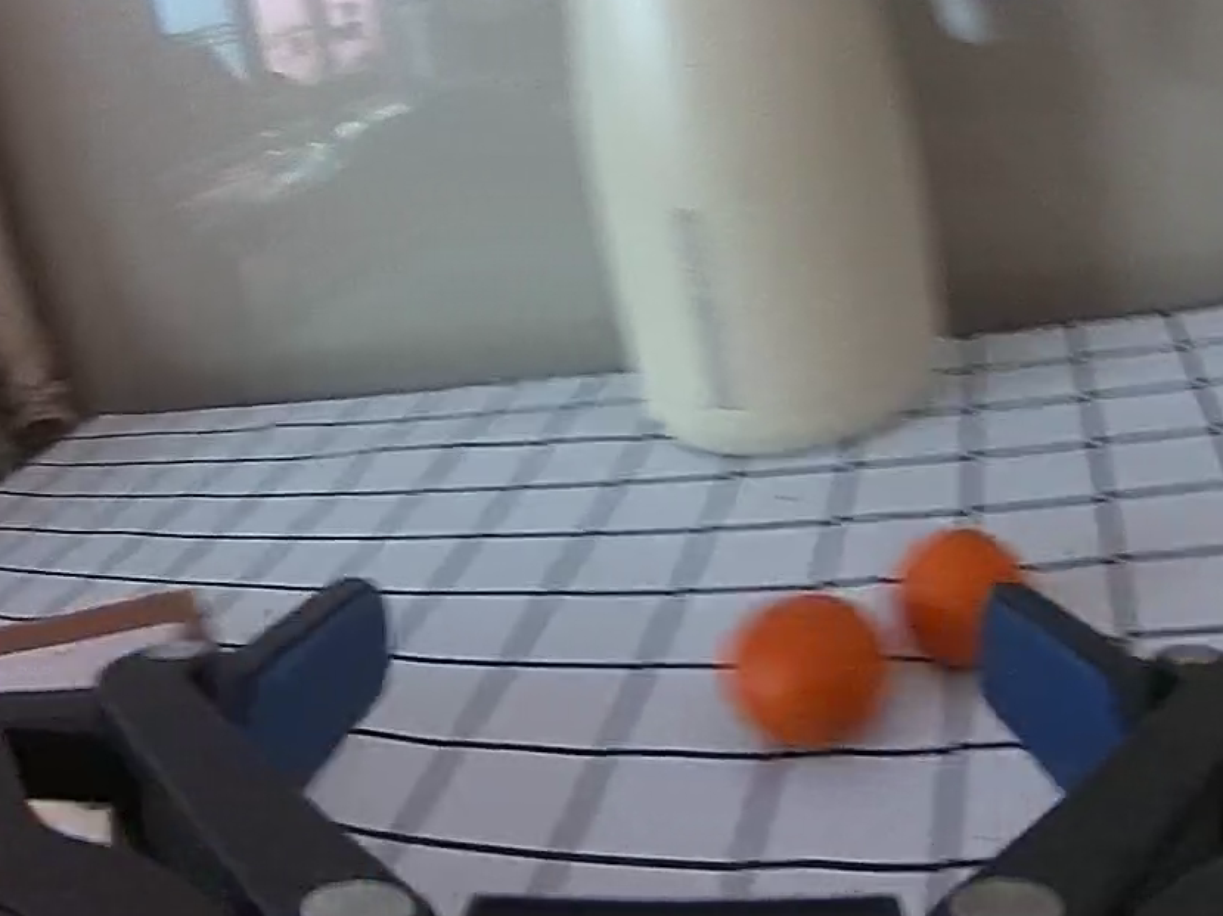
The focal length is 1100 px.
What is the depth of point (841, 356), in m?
0.418
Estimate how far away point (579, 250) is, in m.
0.577
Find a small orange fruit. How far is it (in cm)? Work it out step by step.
Position in the image: (806, 663)
Edge pixels: (752, 615), (862, 724)
Size in the image = √((862 - 752)² + (724 - 615)²) = 155 px
Physical size ≈ 3.9 cm
Distance = focal length × physical size / size in the image = 1100 × 3.9 / 155 = 27.7 cm
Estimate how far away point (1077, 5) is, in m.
0.471
